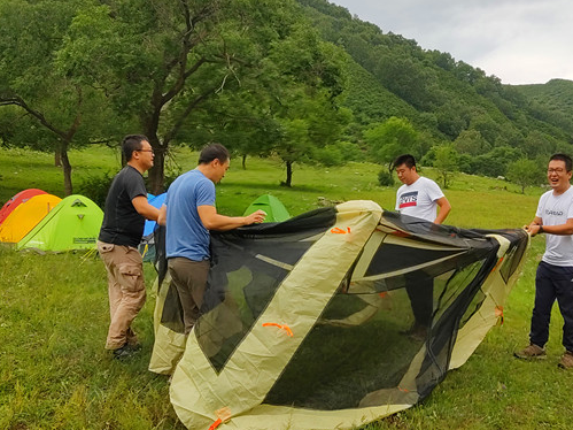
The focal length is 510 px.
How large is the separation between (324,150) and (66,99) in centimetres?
1973

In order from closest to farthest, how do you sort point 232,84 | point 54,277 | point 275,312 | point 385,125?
point 275,312 → point 54,277 → point 232,84 → point 385,125

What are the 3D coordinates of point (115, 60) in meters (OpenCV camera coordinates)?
(-4.57, -4.15, 14.27)

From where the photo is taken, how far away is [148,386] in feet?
15.9

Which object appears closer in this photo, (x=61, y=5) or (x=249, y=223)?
(x=249, y=223)

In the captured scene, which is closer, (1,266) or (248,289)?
(248,289)

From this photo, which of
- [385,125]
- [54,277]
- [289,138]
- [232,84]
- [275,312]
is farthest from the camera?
[385,125]

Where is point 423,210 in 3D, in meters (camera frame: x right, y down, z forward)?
(1.70, -0.05, 6.27)

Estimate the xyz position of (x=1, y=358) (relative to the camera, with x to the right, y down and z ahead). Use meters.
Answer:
(-2.84, 1.44, 5.37)

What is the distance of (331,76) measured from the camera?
1618 centimetres

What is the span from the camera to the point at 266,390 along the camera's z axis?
419 centimetres

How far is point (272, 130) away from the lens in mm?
18302

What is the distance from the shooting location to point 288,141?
28.0m

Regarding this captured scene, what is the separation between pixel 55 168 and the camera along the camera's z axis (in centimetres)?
3528

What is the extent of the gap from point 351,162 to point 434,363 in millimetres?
55335

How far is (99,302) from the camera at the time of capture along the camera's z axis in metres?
7.51

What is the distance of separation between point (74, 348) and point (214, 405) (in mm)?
2330

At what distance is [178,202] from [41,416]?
6.84 feet

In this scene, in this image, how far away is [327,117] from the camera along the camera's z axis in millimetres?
30123

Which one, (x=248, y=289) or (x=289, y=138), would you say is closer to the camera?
(x=248, y=289)

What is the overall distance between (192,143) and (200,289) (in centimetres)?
1490

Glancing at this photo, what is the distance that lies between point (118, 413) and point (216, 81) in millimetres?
13250

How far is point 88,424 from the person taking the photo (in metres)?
4.22
